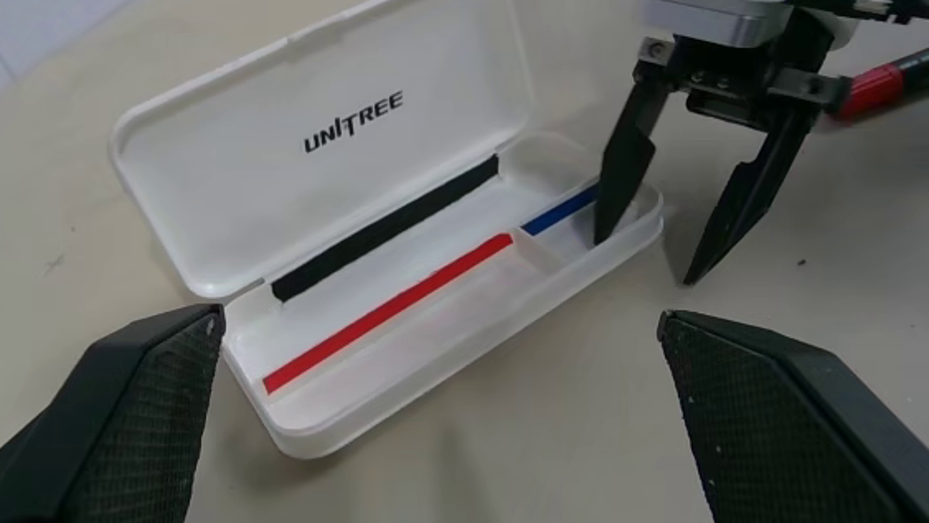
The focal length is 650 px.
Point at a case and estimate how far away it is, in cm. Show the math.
Location: (352, 185)
Opposite edges: (206, 297), (530, 86)
Size in pixels = sqrt((530 - 206)**2 + (297 - 86)**2) = 387 px
Actual size ~ 18.2 cm
Depth = focal length * actual size / size in pixels = 650 * 18.2 / 387 = 30.6 cm
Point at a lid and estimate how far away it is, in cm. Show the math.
Location: (271, 157)
Opposite edges: (147, 217), (520, 48)
Size in pixels = sqrt((520 - 147)**2 + (217 - 48)**2) = 409 px
Actual size ~ 18.3 cm
Depth = focal length * actual size / size in pixels = 650 * 18.3 / 409 = 29.1 cm
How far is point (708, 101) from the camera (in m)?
0.26
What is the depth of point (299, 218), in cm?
29.3
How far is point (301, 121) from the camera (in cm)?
27.0
